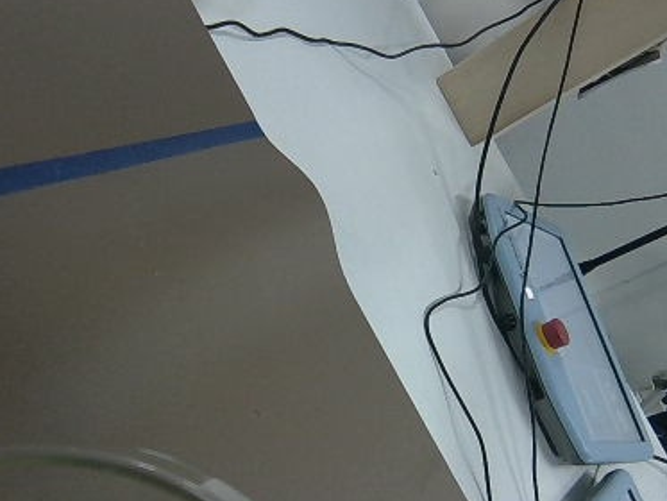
How far from the camera would you say the point at (635, 424) is? Tell me briefly. Answer: Estimated at 0.998 m.
How far from the camera would you say the point at (492, 251) is? Tell me briefly. Answer: Estimated at 0.895 m.
How far from the camera would you say the point at (165, 451) is? Tell me briefly. Answer: Estimated at 0.293 m.
How far from the camera would you say the point at (557, 33) is? Tell me briefly. Answer: Estimated at 1.005 m.
